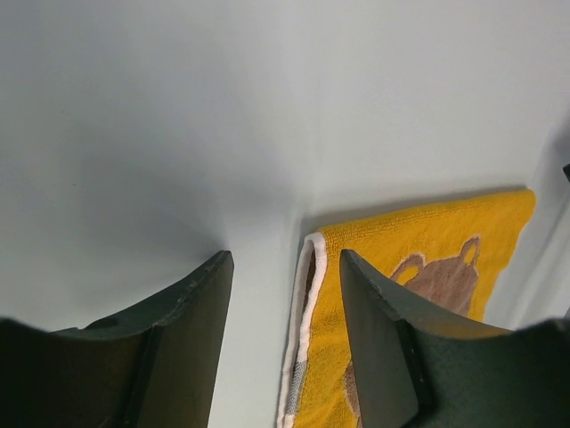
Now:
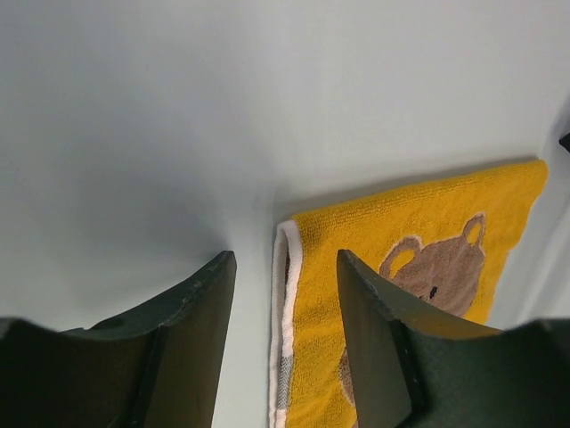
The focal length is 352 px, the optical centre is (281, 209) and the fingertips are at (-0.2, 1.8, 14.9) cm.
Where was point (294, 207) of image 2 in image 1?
[320, 221]
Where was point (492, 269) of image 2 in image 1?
[484, 289]
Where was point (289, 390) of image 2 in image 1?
[300, 396]
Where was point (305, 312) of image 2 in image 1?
[321, 319]
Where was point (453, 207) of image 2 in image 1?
[454, 228]
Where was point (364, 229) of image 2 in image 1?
[379, 244]
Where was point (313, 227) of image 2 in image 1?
[338, 240]
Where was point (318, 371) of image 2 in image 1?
[327, 378]
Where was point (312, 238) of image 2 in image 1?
[336, 250]
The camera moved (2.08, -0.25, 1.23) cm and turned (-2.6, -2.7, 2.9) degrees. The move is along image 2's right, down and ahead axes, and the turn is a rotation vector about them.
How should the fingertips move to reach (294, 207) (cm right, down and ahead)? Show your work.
Match in image 1: (320, 221)
Lens distortion: small
Corrected for the turn = (320, 221) rotated by (2.6, 2.7, -2.9) degrees = (337, 203)
Shift in x = 337 - 294 = 43 px
Pixels from centre = 337 - 281 = 56 px
Depth = (focal length * move right - pixels from centre * move ahead) / shift = (352 * 2.08 - 56 * 1.23) / 43 = (732.16 - 68.88) / 43 = 663.28 / 43 = 15.4 cm
Right of the camera = (x - centre x) * depth / focal length = (294 - 281) * 15.4 / 352 = 0.6 cm
Down from the camera = (y - centre y) * depth / focal length = (207 - 209) * 15.4 / 352 = -0.1 cm
Offset = (right, down, depth) - fingertips = (0.6, -0.1, 15.4) - (-0.2, 1.8, 14.9) = (0.8, -1.9, 0.5) cm
Would the fingertips close on that exact spot? no
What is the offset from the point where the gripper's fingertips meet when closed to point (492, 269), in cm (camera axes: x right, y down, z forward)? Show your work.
Match in image 1: (484, 289)
Lens distortion: small
Corrected for the turn = (484, 289) rotated by (2.6, 2.7, -2.9) degrees = (508, 263)
Shift in x = 508 - 492 = 16 px
Pixels from centre = 508 - 281 = 227 px
Depth = (focal length * move right - pixels from centre * move ahead) / shift = (352 * 2.08 - 227 * 1.23) / 16 = (732.16 - 279.21) / 16 = 452.95 / 16 = 28.3 cm
Right of the camera: about 17.4 cm
Down from the camera: about 5.0 cm
Offset = (right, down, depth) - fingertips = (17.4, 5.0, 28.3) - (-0.2, 1.8, 14.9) = (17.6, 3.2, 13.4) cm
Would the fingertips close on that exact spot? no
